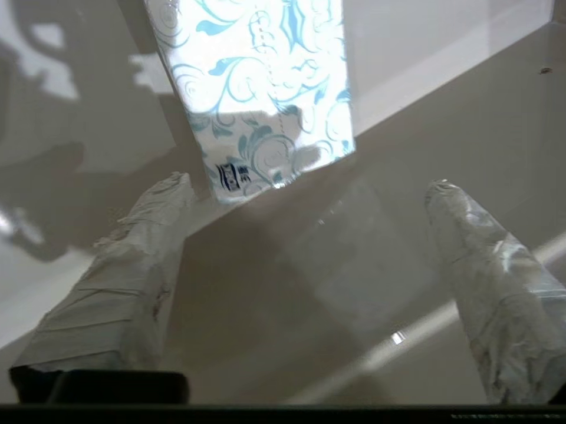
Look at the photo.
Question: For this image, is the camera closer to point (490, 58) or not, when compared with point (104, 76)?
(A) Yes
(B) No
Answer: (B)

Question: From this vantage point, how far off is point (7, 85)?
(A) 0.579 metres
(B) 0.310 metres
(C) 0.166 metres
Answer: (C)

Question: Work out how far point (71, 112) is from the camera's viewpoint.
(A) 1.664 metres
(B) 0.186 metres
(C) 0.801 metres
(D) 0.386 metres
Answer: (B)

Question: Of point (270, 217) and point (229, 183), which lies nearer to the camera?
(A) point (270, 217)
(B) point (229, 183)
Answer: (B)

